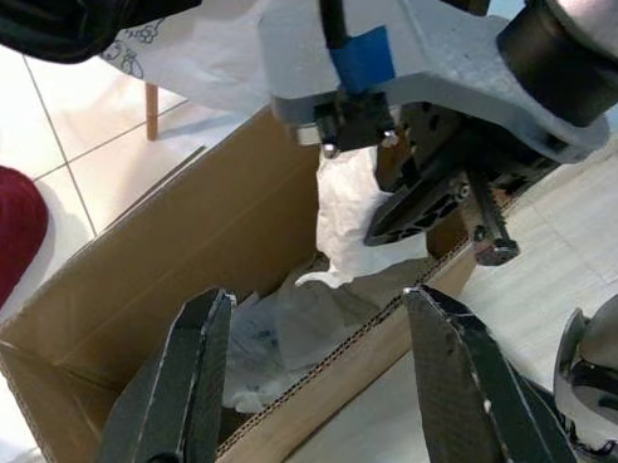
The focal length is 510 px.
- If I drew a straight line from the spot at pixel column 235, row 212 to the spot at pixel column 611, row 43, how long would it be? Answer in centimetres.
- 36.8 centimetres.
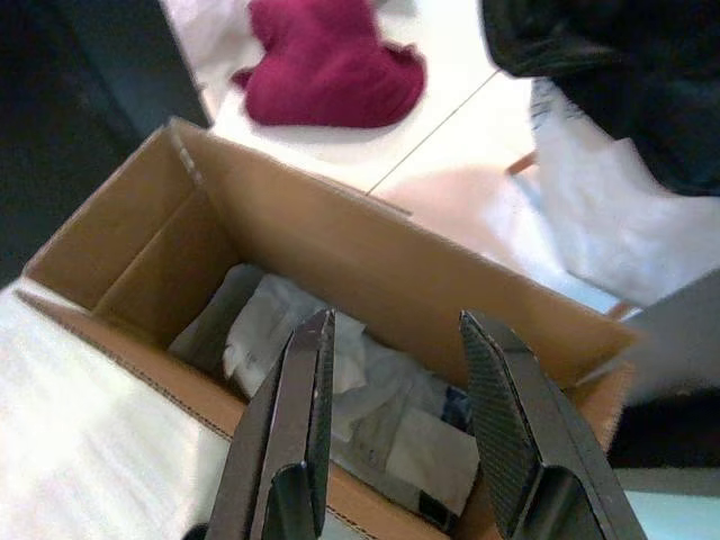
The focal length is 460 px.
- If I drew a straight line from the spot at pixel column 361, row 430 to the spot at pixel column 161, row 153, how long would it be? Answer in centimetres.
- 38.0 centimetres.
